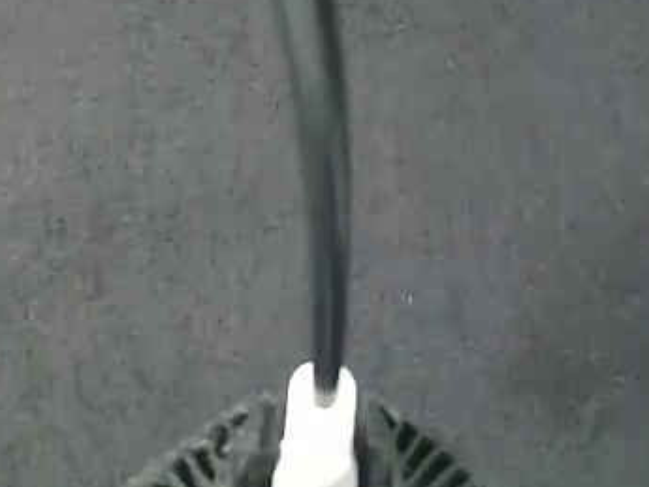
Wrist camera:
(1) i need the depth for pixel (70, 307)
Tell me briefly.
Solution: About 222 mm from the camera.
(2) i need the depth for pixel (574, 81)
Tell me briefly.
Solution: About 214 mm from the camera.
(3) i need the depth for pixel (358, 147)
Tell me briefly.
Solution: About 219 mm from the camera.
(4) i need the depth for pixel (228, 200)
Tell me briefly.
Solution: About 222 mm from the camera.
(5) i need the depth for pixel (505, 358)
Tell me briefly.
Solution: About 201 mm from the camera.
(6) i need the depth for pixel (211, 407)
Tell me briefly.
Solution: About 210 mm from the camera.
(7) Pixel (59, 361) — depth? Tell me briefly.
Solution: Approximately 219 mm.
